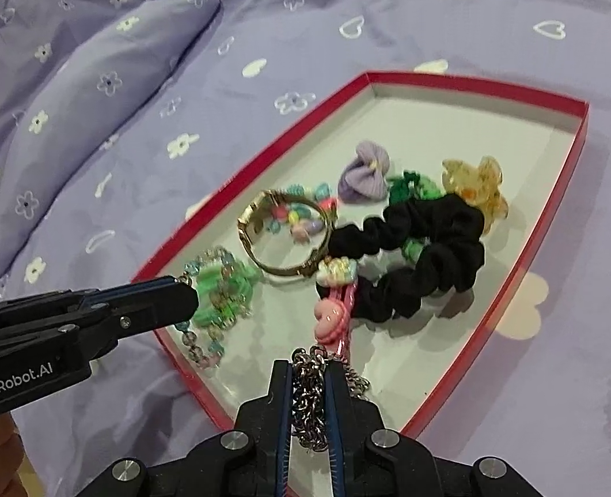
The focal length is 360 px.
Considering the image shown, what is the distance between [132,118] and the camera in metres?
0.55

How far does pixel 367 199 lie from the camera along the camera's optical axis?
23.3 centimetres

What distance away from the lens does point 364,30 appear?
37.5 cm

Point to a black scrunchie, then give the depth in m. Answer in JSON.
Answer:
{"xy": [424, 252], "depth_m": 0.150}

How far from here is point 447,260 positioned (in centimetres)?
14.1

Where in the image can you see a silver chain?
[310,402]

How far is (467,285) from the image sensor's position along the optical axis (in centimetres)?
14.2

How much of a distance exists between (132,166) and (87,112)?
20.2 centimetres

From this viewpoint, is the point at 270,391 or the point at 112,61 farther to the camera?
the point at 112,61

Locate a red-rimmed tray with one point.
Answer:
[566,178]

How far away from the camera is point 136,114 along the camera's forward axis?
553 millimetres

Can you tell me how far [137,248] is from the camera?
29.9cm

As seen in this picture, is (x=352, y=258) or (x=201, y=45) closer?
(x=352, y=258)

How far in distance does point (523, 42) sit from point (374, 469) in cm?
37.2

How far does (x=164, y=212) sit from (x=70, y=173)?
0.33m

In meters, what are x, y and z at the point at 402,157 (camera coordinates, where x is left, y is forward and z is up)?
(-0.071, 0.249, 0.067)

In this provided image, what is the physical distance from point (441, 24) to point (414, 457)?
0.41 meters

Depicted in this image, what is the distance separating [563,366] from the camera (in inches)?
4.59

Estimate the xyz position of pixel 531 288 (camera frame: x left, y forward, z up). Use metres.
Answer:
(-0.109, 0.146, -0.017)

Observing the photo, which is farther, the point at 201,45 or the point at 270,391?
the point at 201,45
